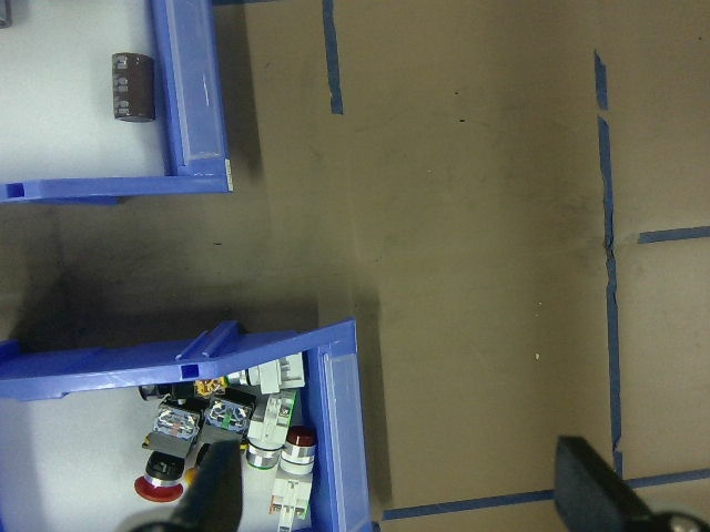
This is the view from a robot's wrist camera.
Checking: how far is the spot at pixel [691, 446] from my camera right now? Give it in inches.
I'd say 19 inches.
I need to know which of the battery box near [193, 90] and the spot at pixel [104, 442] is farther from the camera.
The spot at pixel [104, 442] is the more distant one.
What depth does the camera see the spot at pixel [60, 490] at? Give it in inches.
17 inches, roughly.
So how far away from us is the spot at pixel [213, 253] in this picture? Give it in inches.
18 inches.
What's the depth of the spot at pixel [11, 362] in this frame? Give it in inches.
16 inches from the camera.
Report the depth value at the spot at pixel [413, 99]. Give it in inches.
It's 18 inches away.
